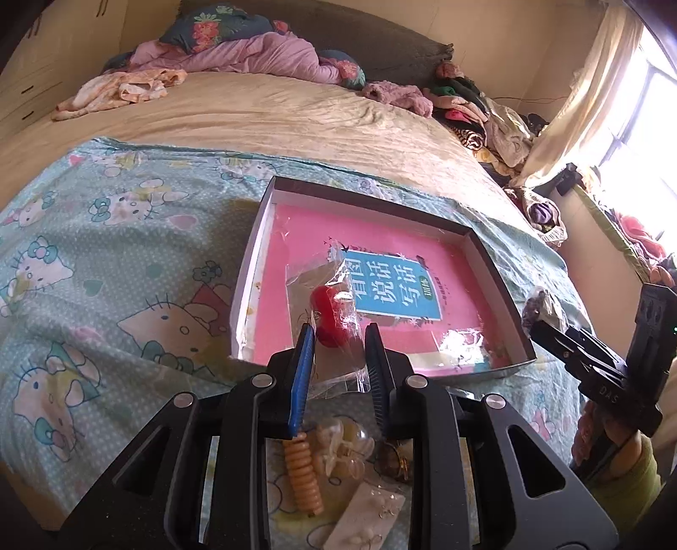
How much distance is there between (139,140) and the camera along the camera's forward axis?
13.16 inches

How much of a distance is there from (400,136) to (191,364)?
834 millimetres

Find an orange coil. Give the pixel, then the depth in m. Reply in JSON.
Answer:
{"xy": [302, 477], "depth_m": 0.127}

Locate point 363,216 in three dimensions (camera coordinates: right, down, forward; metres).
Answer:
(0.032, -0.070, 0.334)

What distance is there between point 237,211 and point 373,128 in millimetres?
608

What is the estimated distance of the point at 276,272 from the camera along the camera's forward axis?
0.24 meters

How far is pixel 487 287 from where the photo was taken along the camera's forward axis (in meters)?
0.32

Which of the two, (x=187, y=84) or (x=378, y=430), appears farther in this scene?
(x=187, y=84)

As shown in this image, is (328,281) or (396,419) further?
(328,281)

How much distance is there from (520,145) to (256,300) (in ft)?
6.24

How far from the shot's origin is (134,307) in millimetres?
168

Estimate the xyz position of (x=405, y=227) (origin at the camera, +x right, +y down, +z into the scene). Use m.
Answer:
(0.094, -0.059, 0.352)

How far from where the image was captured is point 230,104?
0.56 m

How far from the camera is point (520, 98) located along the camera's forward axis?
158.0 centimetres

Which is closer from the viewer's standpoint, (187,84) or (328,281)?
(328,281)

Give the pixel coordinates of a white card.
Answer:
(368, 515)

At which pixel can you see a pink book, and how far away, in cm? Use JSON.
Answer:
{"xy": [381, 262], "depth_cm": 29.3}

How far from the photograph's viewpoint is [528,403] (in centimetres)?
22.0

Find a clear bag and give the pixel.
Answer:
(334,304)

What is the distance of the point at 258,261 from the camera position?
0.800ft

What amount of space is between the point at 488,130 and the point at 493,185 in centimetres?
98.4
